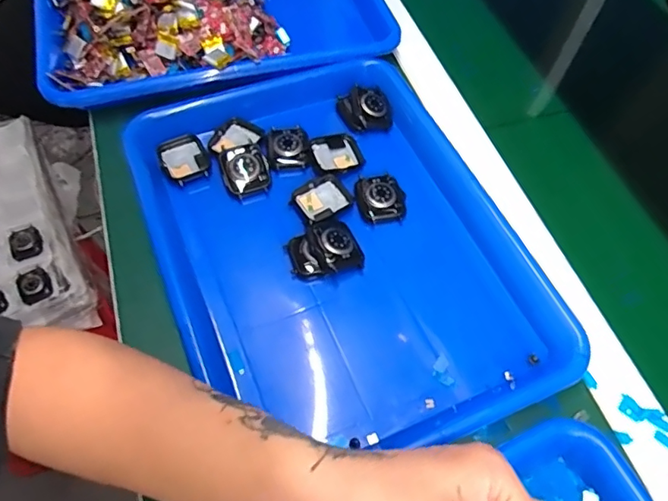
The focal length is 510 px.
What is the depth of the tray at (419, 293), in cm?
40.1
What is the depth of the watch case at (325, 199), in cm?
42.2
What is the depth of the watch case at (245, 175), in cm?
43.0
